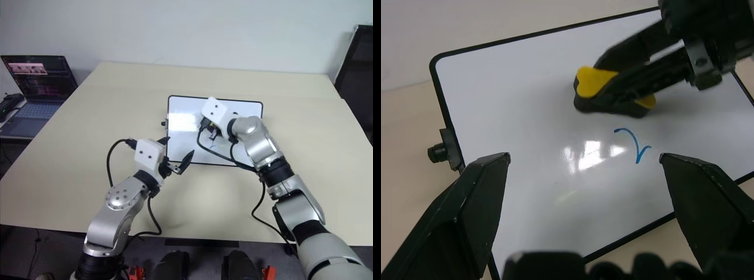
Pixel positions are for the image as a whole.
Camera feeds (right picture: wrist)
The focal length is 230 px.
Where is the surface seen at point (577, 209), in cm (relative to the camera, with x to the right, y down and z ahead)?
(0.7, 5.0, 17.1)

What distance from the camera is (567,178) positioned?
0.177 m

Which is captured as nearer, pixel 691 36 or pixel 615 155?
pixel 691 36

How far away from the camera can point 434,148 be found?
0.166 meters

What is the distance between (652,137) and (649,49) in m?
0.071

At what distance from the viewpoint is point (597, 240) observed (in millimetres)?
166

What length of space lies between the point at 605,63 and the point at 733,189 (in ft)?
0.477

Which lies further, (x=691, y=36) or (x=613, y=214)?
(x=613, y=214)

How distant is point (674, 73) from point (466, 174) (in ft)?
0.491

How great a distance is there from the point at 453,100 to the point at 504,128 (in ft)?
0.159

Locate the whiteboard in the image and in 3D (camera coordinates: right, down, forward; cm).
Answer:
[527,87], at (-3.5, -4.6, 19.6)

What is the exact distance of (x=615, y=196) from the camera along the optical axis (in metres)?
0.177

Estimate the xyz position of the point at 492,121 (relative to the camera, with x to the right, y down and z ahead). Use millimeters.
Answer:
(-61, -16, 184)

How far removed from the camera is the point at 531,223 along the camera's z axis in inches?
6.46

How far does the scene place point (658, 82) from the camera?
0.165 metres

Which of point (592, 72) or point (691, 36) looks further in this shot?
point (592, 72)

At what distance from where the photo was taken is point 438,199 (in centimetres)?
6.5

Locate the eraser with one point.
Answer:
(590, 82)

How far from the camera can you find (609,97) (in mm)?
177
